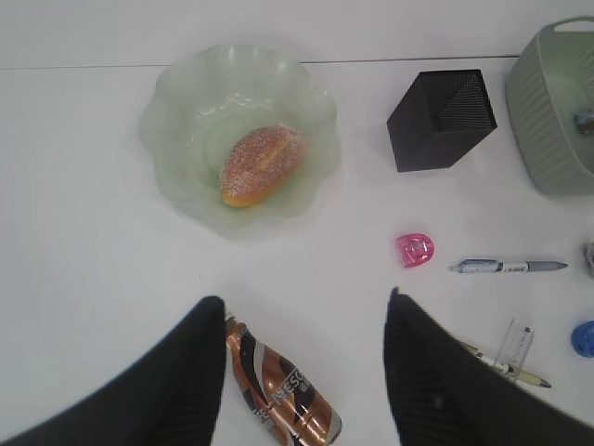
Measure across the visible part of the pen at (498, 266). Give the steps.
Physical span ≈ 13.9 cm
Endpoints: (453, 266), (566, 266)
Span in the image = 566 - 453 = 113 px
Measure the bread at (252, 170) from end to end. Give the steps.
Physical span ≈ 10.9 cm
Endpoints: (224, 199), (293, 130)
Span in the image = √((293 - 224)² + (199 - 130)²) = 98 px
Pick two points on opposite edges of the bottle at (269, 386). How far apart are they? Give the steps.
Physical span ≈ 5.5 cm
Endpoints: (248, 406), (294, 365)
Span in the image = √((294 - 248)² + (406 - 365)²) = 62 px
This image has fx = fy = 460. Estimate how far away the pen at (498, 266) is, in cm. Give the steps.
Distance from the camera = focal length · physical span / span in the image = 460 · 13.9 / 113 = 56.6 cm
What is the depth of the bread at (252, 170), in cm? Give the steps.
Distance from the camera = focal length · physical span / span in the image = 460 · 10.9 / 98 = 51.2 cm
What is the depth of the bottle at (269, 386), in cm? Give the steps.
Distance from the camera = focal length · physical span / span in the image = 460 · 5.5 / 62 = 40.8 cm
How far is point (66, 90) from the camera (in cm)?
53.7
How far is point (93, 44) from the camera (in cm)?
56.0
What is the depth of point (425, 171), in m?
0.57
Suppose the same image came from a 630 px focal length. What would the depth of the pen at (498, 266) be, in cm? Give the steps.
Distance from the camera = focal length · physical span / span in the image = 630 · 13.9 / 113 = 77.5 cm
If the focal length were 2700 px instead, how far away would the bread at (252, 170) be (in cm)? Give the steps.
Distance from the camera = focal length · physical span / span in the image = 2700 · 10.9 / 98 = 300.3 cm
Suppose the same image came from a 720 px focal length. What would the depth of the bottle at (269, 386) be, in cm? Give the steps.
Distance from the camera = focal length · physical span / span in the image = 720 · 5.5 / 62 = 63.9 cm
